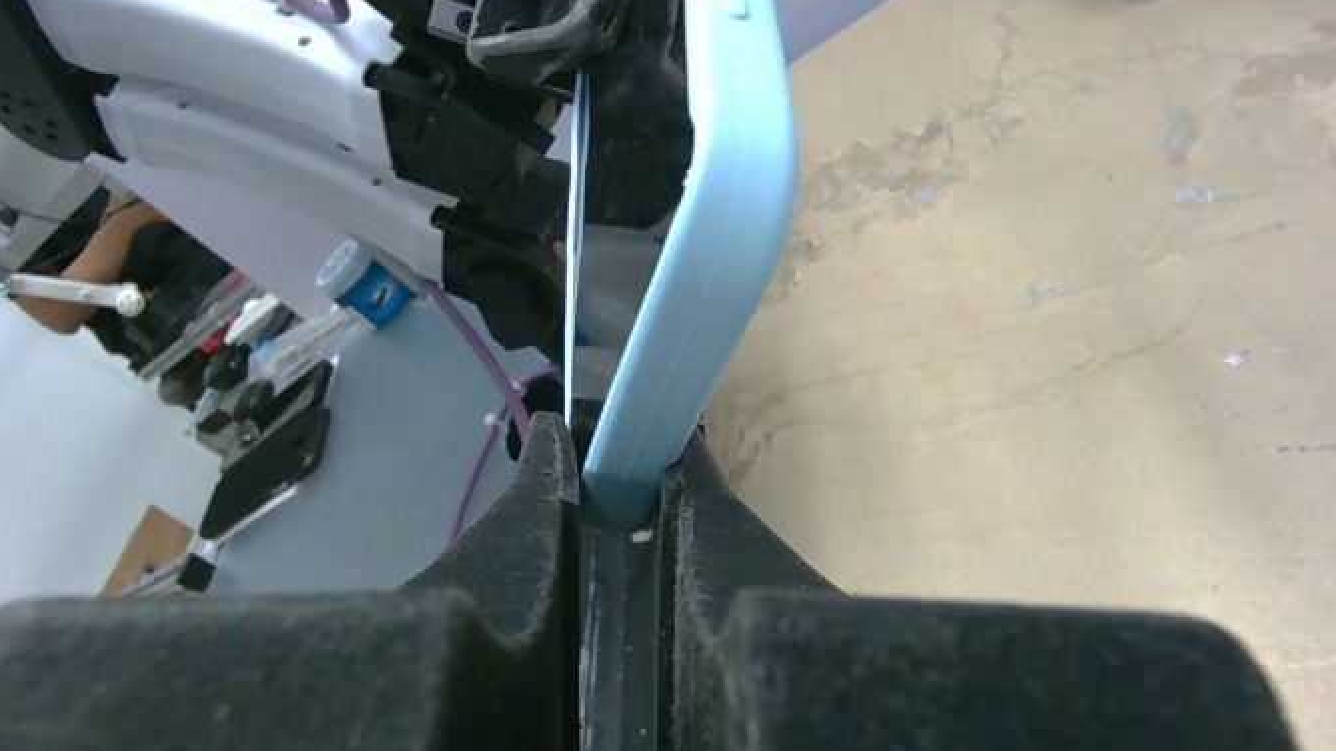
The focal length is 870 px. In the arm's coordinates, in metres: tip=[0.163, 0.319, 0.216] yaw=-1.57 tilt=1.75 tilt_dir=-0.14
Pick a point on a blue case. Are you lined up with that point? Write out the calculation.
Blue case: pixel (725, 238)
Going straight down, the gripper lands: below the image
Gap right in the image: about 0.044 m
Gap up in the image: about -0.032 m, ignoring height (the point only appears above the landing spot because of the viewpoint)
Image right, in the arm's axes = (cos(yaw), sin(yaw)) = (cos(-1.57), sin(-1.57)) = (0.001, -1.000)
Image up, in the arm's axes = (-sin(yaw), cos(yaw)) = (1.000, 0.001)
Move = gap right * image right + gap up * image up = 0.044 * (0.001, -1.000) + (-0.032) * (1.000, 0.001) = (-0.032, -0.044) m
New position = tip + move = (0.163, 0.319) + (-0.032, -0.044) = (0.131, 0.275) m
Length of the move = sqrt((-0.032)^2 + (-0.044)^2) = 0.054 m
Lined up (within 0.02 m)? 0.054 >= 0.02, so no
